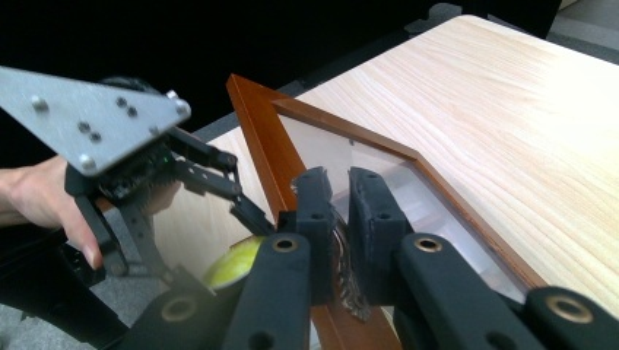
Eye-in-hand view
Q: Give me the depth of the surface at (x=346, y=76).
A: 524 millimetres
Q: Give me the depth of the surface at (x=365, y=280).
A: 83 millimetres
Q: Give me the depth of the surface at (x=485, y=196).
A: 320 millimetres
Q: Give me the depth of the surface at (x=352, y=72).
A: 527 millimetres
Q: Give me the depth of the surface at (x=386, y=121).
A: 431 millimetres
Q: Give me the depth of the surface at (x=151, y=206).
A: 220 millimetres
